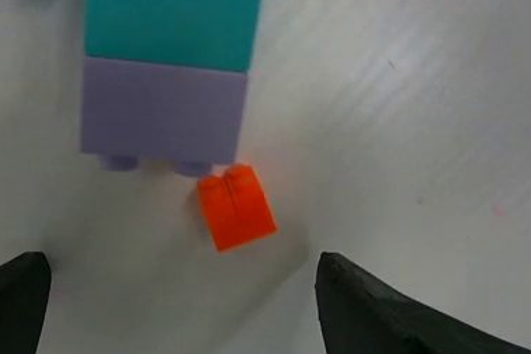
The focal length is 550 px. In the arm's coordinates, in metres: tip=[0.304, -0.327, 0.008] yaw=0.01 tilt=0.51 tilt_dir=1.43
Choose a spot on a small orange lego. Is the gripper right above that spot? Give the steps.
Small orange lego: at (239, 215)
Spot straight below the gripper: (178, 254)
Offset right in the picture ≈ 0.014 m
Offset up in the picture ≈ 0.017 m
Picture right, in the arm's axes = (cos(yaw), sin(yaw)) = (cos(0.01), sin(0.01)) = (1.000, 0.010)
Picture up, in the arm's axes = (-sin(yaw), cos(yaw)) = (-0.010, 1.000)
Move = offset right × picture right + offset up × picture up = 0.014 × (1.000, 0.010) + 0.017 × (-0.010, 1.000) = (0.014, 0.017) m
Goal = tip + move = (0.304, -0.327) + (0.014, 0.017) = (0.318, -0.310) m
Length of the move = √(0.014² + 0.017²) = 0.022 m
Lined up (within 0.02 m)? 0.022 ≥ 0.02, so no
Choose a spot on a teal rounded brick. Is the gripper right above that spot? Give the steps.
Teal rounded brick: at (160, 7)
Spot straight below the gripper: (178, 254)
Offset right in the picture ≈ -0.003 m
Offset up in the picture ≈ 0.066 m
Picture right, in the arm's axes = (cos(yaw), sin(yaw)) = (cos(0.01), sin(0.01)) = (1.000, 0.010)
Picture up, in the arm's axes = (-sin(yaw), cos(yaw)) = (-0.010, 1.000)
Move = offset right × picture right + offset up × picture up = -0.003 × (1.000, 0.010) + 0.066 × (-0.010, 1.000) = (-0.004, 0.066) m
Goal = tip + move = (0.304, -0.327) + (-0.004, 0.066) = (0.300, -0.261) m
Length of the move = √((-0.004)² + 0.066²) = 0.066 m
Lined up (within 0.02 m)? 0.066 ≥ 0.02, so no
